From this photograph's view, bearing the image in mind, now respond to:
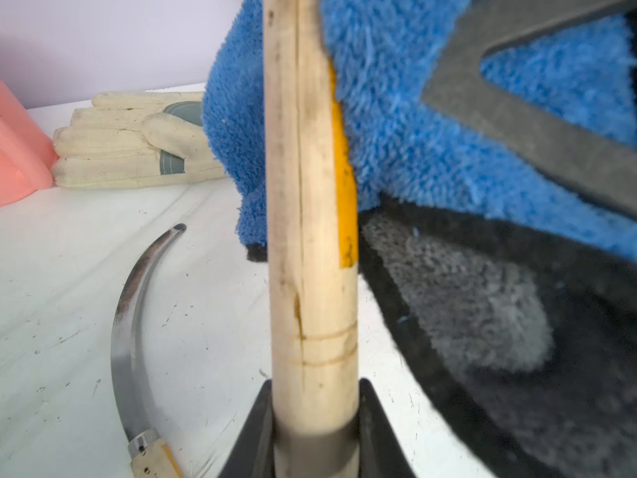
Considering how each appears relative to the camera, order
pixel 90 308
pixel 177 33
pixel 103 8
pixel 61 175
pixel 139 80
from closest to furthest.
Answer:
pixel 90 308, pixel 61 175, pixel 103 8, pixel 177 33, pixel 139 80

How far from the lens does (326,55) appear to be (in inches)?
2.41

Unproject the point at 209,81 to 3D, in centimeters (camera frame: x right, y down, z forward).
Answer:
(-3.8, -5.1, 9.9)

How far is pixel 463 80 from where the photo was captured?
0.188 feet

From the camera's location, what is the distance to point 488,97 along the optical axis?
0.187ft

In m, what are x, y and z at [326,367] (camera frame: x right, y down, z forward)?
(0.002, 0.027, 0.065)

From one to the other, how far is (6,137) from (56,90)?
0.626 feet

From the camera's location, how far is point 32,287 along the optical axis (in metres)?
0.24

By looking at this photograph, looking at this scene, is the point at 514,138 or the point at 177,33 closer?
the point at 514,138

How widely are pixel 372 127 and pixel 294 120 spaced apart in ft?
0.06

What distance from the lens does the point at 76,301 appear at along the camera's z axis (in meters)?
0.24

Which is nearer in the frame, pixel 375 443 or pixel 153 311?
pixel 375 443

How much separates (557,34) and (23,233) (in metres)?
0.37

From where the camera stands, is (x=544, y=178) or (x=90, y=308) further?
(x=90, y=308)

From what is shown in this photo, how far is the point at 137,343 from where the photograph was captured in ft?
0.74

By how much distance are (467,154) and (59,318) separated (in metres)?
0.30

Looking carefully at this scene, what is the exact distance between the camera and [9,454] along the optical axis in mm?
188

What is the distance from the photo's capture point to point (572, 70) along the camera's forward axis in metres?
0.06

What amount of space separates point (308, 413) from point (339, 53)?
7.5cm

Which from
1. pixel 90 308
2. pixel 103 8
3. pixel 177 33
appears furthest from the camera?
pixel 177 33

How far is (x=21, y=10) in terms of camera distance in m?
0.29

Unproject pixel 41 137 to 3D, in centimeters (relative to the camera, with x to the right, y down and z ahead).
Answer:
(-26.3, -9.1, 27.3)

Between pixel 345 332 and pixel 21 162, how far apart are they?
30.8 cm
